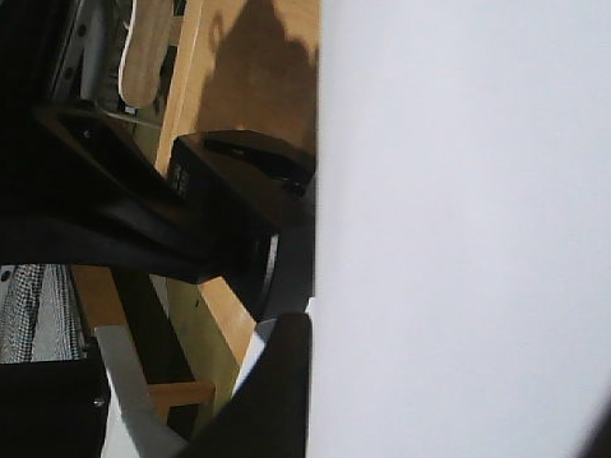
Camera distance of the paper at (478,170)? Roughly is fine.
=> 3 inches.
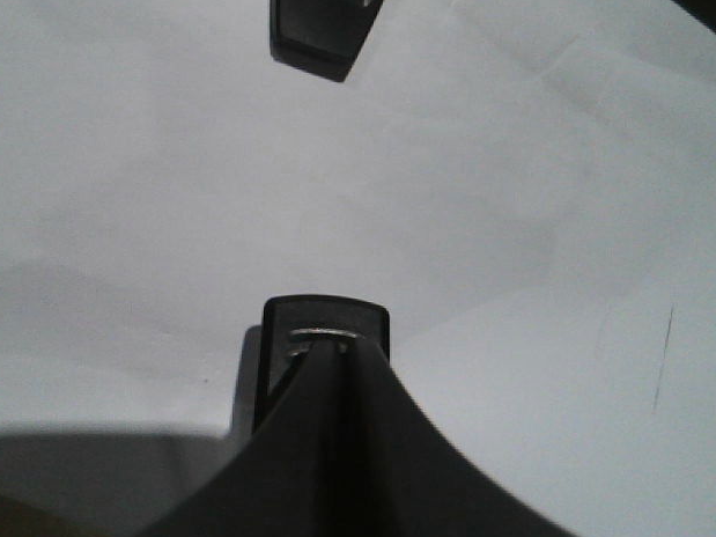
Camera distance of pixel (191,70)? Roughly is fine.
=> 8 inches.
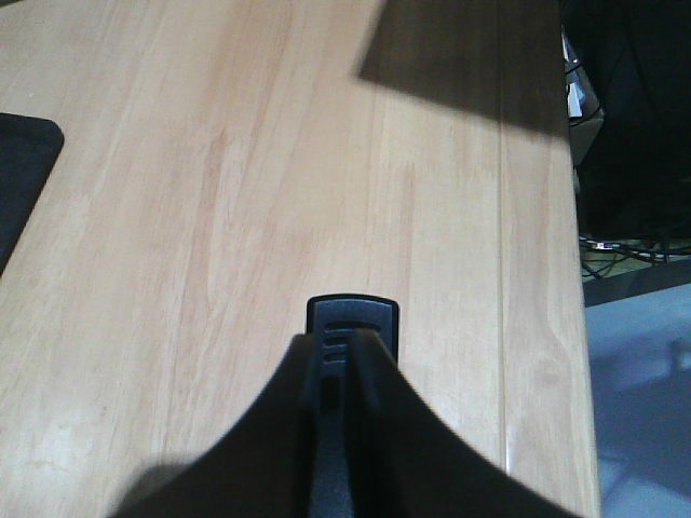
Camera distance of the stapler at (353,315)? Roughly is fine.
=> 7 inches.
